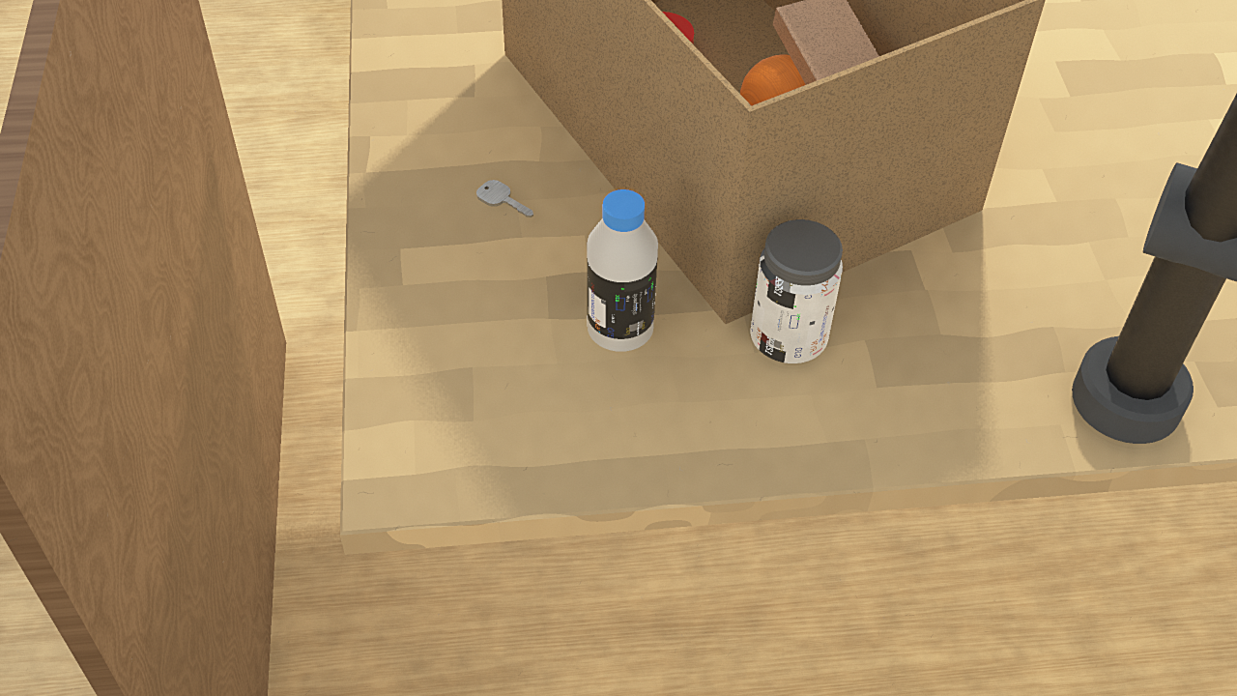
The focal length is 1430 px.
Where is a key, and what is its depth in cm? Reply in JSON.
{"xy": [499, 196], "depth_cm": 120.9}
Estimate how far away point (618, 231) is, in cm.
102.1
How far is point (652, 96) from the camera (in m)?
1.082
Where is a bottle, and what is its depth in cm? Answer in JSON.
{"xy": [621, 275], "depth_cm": 104.0}
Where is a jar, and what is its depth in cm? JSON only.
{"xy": [796, 291], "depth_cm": 103.4}
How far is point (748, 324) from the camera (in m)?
1.128
